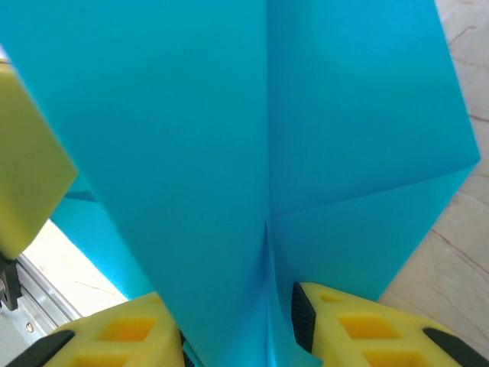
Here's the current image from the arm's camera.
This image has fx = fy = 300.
Prompt: Tell me the horizontal and vertical moves to align the end effector with the teal paper seen at (263, 145). (in cm)
Response: Right 0.4 cm and up 4.7 cm.

Prompt: How much further along its pointing direction must the tool tip go to reach the level of the teal paper seen at (263, 145)? (in cm)
Response: 0.6 cm.

